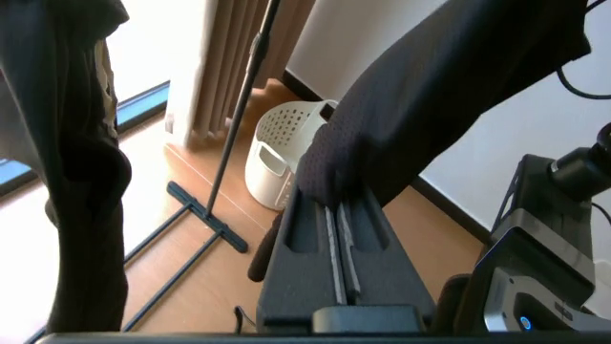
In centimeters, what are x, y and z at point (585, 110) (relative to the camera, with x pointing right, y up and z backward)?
(114.1, 25.2, -121.9)

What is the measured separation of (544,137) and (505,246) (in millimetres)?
1165

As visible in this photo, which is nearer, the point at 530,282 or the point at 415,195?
the point at 530,282

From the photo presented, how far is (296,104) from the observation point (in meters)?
1.372

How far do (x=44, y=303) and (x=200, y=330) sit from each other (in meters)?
0.473

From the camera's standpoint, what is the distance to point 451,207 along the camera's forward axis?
1.795m

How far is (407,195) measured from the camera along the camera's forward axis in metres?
1.797

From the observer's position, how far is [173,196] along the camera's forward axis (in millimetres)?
1282

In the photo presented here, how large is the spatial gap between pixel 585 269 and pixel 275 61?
1590 millimetres

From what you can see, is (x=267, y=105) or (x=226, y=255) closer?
(x=226, y=255)

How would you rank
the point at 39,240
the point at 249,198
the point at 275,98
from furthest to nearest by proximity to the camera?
the point at 275,98, the point at 249,198, the point at 39,240

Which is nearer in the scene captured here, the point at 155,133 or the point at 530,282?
the point at 530,282

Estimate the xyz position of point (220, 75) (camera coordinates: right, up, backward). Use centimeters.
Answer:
(-31.7, 37.8, -119.9)

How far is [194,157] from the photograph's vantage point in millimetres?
1433

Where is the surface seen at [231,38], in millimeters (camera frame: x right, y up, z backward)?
(-243, 467, -1069)

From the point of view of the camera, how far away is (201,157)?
1.447 m

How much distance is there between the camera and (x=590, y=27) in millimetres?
1085

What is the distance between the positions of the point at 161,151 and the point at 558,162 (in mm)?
1392

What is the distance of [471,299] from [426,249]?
124.8 centimetres

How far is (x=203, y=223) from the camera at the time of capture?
4.115 feet

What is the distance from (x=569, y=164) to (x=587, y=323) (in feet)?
0.953

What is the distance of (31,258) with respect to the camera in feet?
3.238

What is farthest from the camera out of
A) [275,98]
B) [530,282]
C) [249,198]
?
[275,98]
